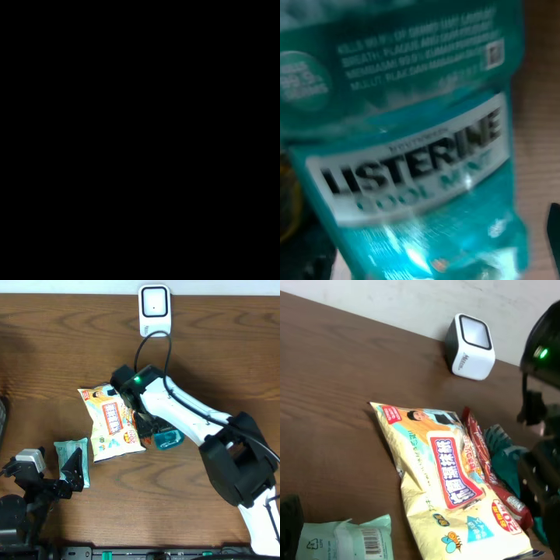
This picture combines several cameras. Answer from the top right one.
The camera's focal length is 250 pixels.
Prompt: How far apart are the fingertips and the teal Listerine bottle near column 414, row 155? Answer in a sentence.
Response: From the end effector fingertips to the teal Listerine bottle near column 414, row 155 it is 4.3 centimeters.

